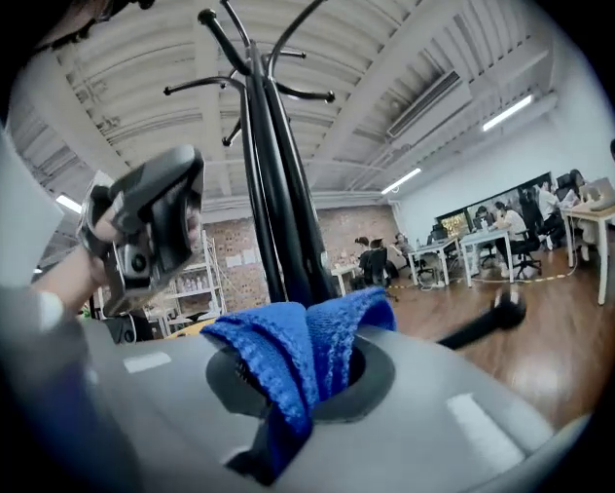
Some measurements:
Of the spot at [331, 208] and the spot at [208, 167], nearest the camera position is the spot at [208, 167].
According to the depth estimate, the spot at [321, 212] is 4.11 m from the camera.
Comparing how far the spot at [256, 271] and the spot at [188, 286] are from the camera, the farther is the spot at [256, 271].
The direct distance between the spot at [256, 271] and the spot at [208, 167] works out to 2.35 m.
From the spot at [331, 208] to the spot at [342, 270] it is 1.92 m.
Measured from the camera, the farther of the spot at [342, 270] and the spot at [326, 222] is the spot at [326, 222].
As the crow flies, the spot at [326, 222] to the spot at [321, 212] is 0.31 m.
